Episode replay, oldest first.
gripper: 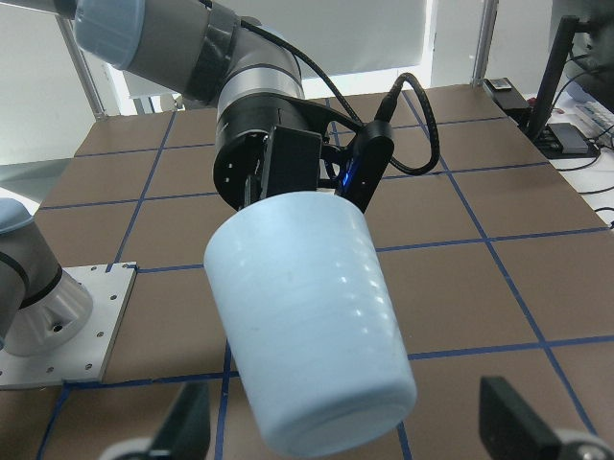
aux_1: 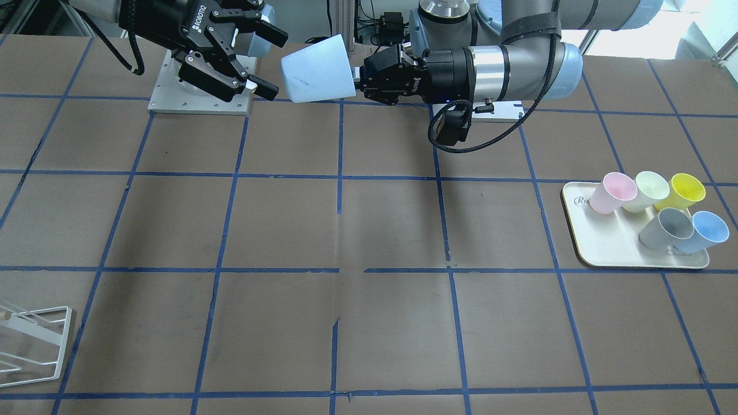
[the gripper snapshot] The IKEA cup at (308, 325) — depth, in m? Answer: 0.172
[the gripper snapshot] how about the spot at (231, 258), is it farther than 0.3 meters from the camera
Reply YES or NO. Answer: NO.
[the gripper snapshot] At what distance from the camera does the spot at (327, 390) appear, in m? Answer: 0.160
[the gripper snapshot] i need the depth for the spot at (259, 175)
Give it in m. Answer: 0.281
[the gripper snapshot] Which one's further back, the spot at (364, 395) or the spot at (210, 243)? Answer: spot at (210, 243)
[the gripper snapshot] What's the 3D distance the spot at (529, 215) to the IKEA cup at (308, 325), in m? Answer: 0.846
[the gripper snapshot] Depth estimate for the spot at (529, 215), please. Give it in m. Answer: 0.892
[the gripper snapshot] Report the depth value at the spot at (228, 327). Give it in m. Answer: 0.195
